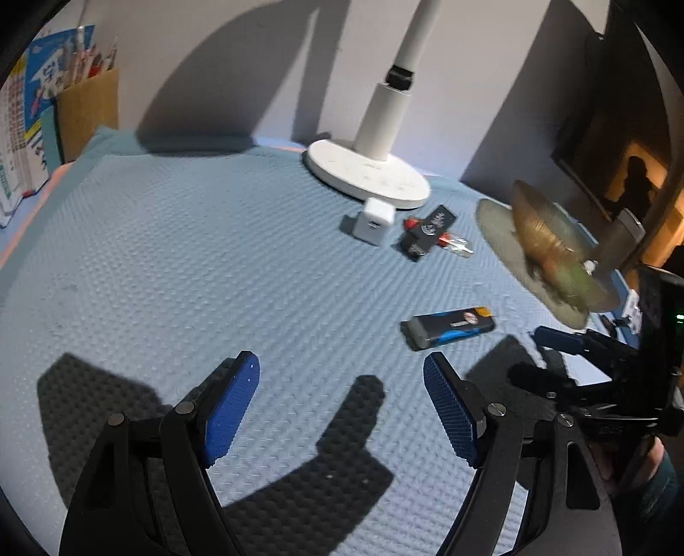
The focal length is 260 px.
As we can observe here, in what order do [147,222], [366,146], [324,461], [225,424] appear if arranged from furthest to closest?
[366,146] > [147,222] > [324,461] > [225,424]

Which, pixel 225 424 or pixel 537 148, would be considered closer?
pixel 225 424

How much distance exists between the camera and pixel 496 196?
49.7 centimetres

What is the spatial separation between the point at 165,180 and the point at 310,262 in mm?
164

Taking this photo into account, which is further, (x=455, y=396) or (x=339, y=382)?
(x=339, y=382)

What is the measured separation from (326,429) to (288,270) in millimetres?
103

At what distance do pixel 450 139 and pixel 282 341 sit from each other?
438mm

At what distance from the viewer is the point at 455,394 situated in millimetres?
80

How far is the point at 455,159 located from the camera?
0.414m

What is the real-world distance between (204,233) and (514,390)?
26.2 centimetres

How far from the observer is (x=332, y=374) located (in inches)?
5.29

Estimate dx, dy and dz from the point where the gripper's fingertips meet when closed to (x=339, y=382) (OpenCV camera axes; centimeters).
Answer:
(0.0, 1.6, 0.2)

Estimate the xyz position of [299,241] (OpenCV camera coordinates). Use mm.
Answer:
(-30, -34, 194)

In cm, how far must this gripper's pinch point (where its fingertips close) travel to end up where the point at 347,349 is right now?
1.7

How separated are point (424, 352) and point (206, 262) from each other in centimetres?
15.3

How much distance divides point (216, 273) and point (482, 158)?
50.7 cm

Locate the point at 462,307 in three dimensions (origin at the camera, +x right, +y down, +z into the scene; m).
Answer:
(0.102, 0.018, 0.201)

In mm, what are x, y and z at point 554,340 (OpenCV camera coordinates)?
(206, 52, 185)

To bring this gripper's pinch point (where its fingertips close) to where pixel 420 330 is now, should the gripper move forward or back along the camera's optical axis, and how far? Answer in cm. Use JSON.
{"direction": "forward", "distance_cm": 2.6}

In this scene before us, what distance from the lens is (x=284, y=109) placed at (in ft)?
1.005

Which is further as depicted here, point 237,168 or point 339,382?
point 237,168

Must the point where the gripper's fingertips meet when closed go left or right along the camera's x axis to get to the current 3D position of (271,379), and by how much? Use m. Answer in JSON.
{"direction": "left", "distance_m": 0.034}

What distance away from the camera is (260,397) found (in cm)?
11.5

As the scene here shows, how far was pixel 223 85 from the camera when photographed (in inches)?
9.97

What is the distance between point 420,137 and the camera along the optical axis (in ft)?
1.226

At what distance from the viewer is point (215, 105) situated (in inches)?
10.77

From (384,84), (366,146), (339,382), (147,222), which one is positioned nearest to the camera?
(339,382)
